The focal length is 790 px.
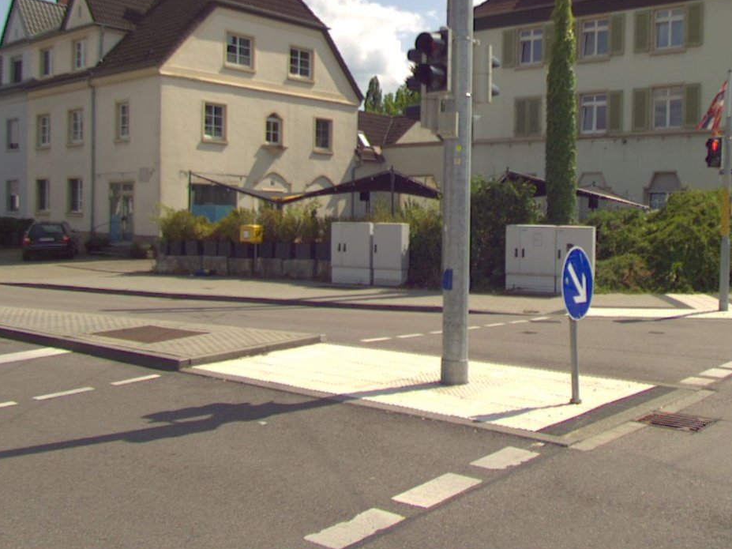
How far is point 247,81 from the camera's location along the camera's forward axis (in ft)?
109

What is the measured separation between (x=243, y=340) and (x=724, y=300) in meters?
9.31

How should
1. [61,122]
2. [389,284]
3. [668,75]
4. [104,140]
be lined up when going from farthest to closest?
[61,122] > [104,140] > [668,75] > [389,284]

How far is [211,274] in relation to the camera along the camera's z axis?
2272 centimetres

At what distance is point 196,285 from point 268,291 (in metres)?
2.82

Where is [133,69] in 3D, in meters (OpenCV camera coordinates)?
(-8.96, -7.77, 31.02)

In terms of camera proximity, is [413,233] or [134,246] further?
[134,246]

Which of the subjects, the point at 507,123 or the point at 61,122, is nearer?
the point at 507,123

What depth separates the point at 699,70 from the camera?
28292 mm

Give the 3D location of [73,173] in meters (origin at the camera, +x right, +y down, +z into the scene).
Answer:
(-12.85, -4.38, 35.71)

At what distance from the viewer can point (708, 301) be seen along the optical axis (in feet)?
49.9

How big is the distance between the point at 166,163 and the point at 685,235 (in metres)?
20.4

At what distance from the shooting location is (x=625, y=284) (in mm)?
17158

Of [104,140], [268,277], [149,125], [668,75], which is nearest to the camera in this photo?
[268,277]

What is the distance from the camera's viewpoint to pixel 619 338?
10519 millimetres

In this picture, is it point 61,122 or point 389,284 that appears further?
point 61,122

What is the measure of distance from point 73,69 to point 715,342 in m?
32.8

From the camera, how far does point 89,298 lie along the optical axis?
17482 millimetres

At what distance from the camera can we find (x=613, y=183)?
30.8m

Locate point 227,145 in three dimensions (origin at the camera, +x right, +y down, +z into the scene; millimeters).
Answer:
(-5620, -5177, 32714)

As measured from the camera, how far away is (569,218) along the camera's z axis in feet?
60.5

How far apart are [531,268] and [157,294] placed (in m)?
8.36

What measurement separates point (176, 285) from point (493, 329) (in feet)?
34.9
